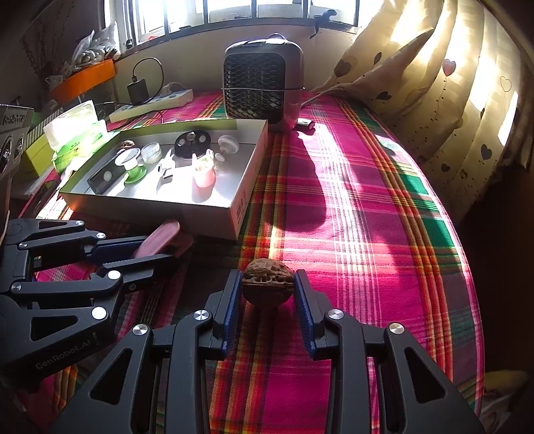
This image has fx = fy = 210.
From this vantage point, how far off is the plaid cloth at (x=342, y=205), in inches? 6.9 inches.
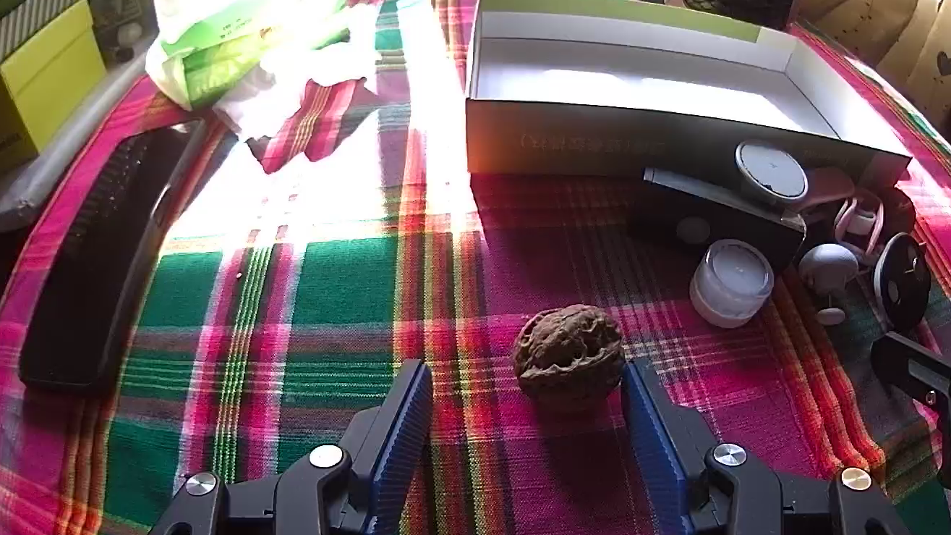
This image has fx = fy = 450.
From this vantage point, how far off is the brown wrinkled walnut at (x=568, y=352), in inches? 4.4 inches.
